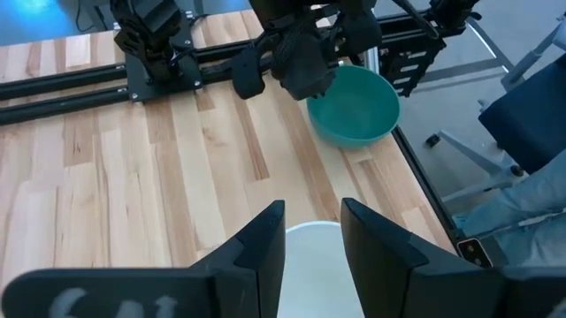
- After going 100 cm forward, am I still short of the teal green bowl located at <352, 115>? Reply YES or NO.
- NO.
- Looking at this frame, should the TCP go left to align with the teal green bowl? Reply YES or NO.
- NO.
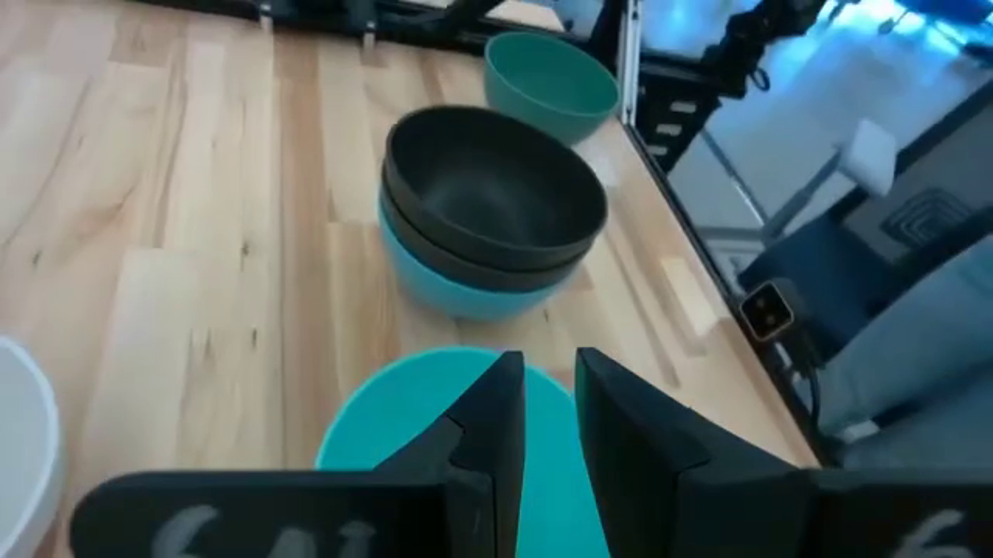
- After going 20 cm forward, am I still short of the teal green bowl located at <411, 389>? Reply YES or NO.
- NO.
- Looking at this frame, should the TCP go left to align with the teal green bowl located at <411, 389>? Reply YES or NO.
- YES.
